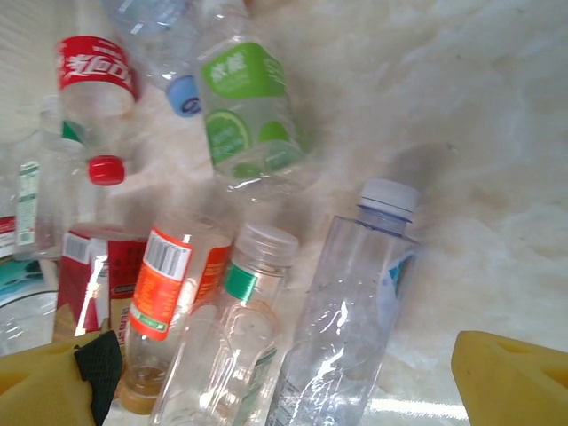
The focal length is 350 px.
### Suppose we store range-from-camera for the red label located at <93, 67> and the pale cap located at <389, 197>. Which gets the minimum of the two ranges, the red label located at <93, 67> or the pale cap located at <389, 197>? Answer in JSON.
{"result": "the pale cap"}

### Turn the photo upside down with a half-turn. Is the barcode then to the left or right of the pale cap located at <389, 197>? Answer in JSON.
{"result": "right"}

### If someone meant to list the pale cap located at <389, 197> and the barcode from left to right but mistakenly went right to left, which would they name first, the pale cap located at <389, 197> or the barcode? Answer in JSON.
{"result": "the pale cap"}

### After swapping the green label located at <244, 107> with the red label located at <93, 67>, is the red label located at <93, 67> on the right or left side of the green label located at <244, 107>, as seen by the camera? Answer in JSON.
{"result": "right"}

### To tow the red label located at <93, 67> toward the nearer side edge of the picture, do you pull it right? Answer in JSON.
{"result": "no"}

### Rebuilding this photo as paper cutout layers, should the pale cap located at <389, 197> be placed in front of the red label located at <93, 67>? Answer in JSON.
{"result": "yes"}

